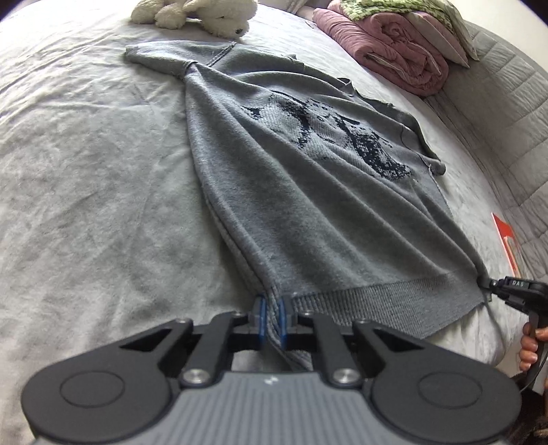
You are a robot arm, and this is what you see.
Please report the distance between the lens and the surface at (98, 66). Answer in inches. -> 8.4 inches
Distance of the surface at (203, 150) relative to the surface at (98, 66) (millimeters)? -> 226 millimeters
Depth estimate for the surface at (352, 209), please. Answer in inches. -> 8.9 inches
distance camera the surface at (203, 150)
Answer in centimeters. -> 19.6 centimeters
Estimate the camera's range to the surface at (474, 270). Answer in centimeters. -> 28.4 centimeters
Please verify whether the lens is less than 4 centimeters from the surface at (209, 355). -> no
